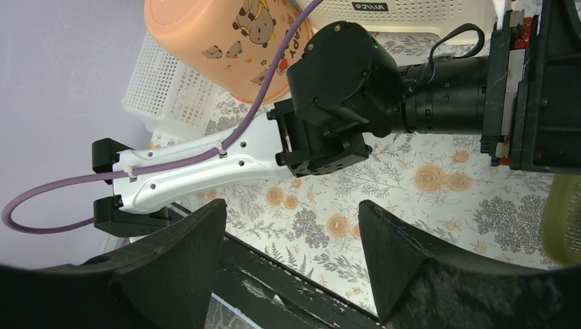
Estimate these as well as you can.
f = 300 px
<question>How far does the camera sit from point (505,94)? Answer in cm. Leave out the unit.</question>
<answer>18.7</answer>
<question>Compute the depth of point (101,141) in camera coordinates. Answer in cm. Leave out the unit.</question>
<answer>30.9</answer>
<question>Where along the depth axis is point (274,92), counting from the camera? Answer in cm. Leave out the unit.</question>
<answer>61.9</answer>
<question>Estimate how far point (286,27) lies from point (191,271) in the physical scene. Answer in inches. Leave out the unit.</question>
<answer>20.7</answer>
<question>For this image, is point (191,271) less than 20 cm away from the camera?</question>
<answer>yes</answer>
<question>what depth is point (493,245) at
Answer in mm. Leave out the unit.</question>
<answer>411</answer>
